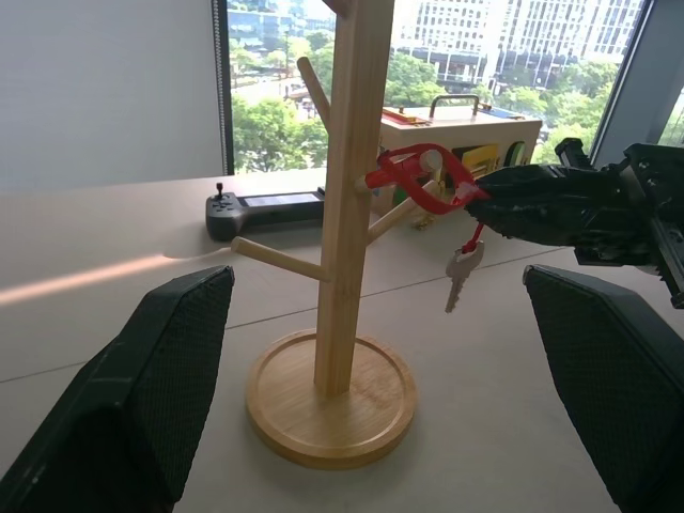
Prompt: what is distance of the spot at pixel (219, 207) to the camera
(A) 1.128 m
(B) 0.525 m
Response: (B) 0.525 m

Prompt: Estimate the distance from the camera to the spot at pixel (290, 214).
(A) 1.178 m
(B) 0.547 m
(C) 2.538 m
Response: (B) 0.547 m

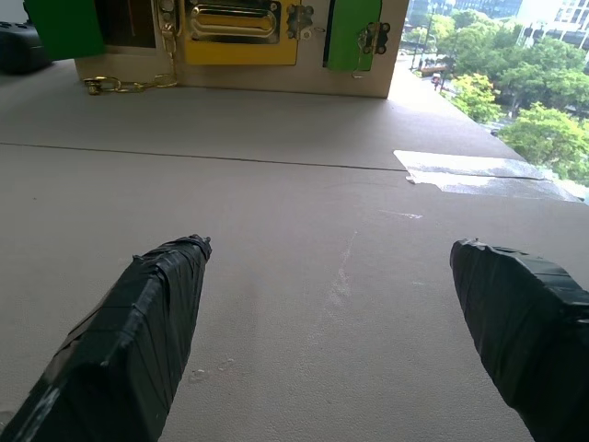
Prompt: what is distance of the spot at pixel (319, 339) to the camera
(A) 0.064 m
(B) 0.133 m
Response: (B) 0.133 m

Prompt: Estimate the distance from the camera to the spot at pixel (508, 194).
(A) 0.245 m
(B) 0.458 m
Response: (A) 0.245 m

